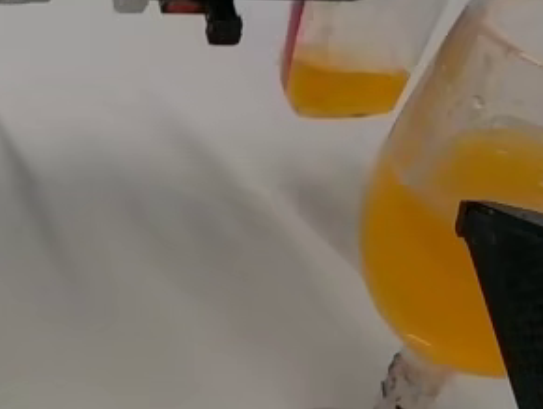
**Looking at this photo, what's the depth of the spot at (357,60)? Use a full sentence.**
Along the camera's viewing axis, the spot at (357,60) is 0.330 meters out.

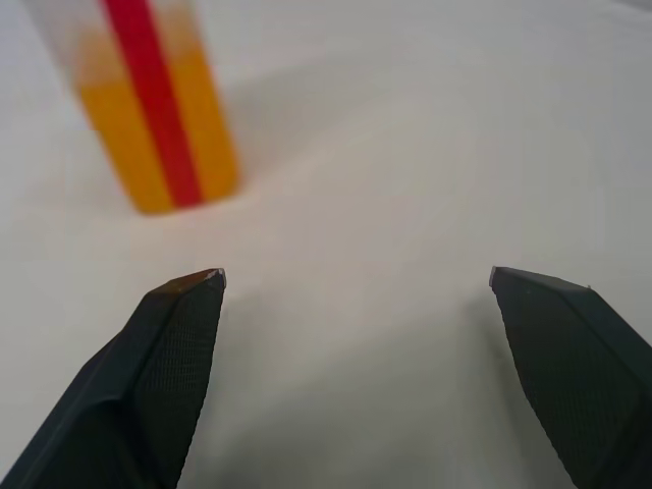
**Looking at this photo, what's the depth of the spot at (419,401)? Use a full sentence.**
Along the camera's viewing axis, the spot at (419,401) is 0.100 meters out.

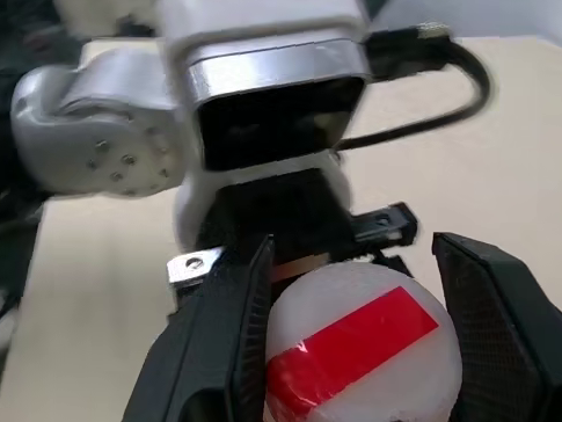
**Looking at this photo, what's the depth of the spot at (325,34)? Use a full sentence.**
Along the camera's viewing axis, the spot at (325,34) is 0.105 meters out.

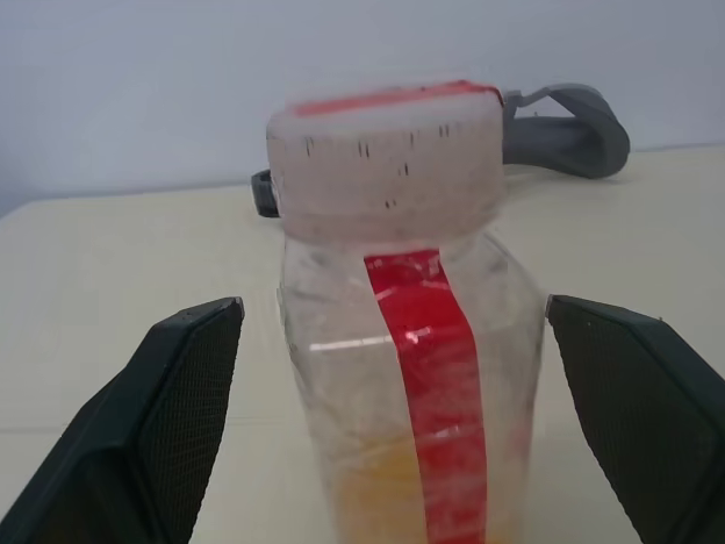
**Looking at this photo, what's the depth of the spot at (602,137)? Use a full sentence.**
Along the camera's viewing axis, the spot at (602,137) is 0.429 meters out.

